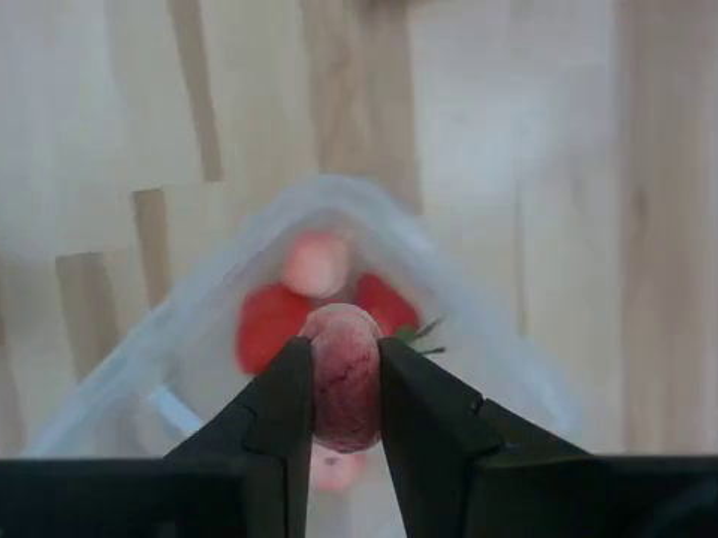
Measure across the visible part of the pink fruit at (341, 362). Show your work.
Real size ≈ 3.2 cm
Opposite edges: (341, 304), (341, 452)
Size in pixels = 452 - 304 = 148 px
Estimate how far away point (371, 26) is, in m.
0.212
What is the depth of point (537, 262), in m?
0.224
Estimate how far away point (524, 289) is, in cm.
22.6
